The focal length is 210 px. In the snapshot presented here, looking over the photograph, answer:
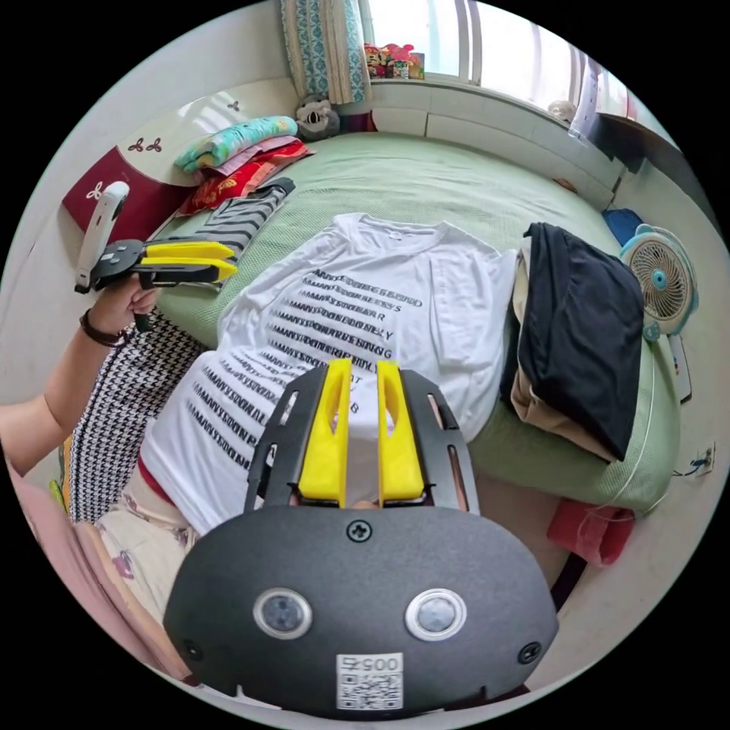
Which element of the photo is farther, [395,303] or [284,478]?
[395,303]

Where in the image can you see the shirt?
(365,319)

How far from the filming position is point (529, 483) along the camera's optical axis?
0.28m

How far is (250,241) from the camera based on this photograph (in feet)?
1.54

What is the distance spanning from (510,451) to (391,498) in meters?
0.32

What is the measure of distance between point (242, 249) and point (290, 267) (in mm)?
187

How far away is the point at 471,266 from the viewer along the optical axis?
1.207 feet

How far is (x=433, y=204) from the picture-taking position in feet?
1.56

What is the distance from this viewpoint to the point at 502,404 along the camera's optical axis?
280mm

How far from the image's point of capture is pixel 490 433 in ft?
0.92

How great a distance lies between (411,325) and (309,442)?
0.29 meters

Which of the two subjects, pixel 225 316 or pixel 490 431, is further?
pixel 225 316

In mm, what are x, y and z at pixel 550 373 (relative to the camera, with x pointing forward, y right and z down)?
(189, 207, 4)

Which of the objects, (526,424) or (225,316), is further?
(225,316)

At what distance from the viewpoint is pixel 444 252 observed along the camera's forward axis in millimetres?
391

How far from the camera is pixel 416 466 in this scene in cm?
6.6

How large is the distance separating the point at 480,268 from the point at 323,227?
38.2 centimetres

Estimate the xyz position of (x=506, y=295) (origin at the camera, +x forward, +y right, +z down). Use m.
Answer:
(0.306, 0.236, -0.126)
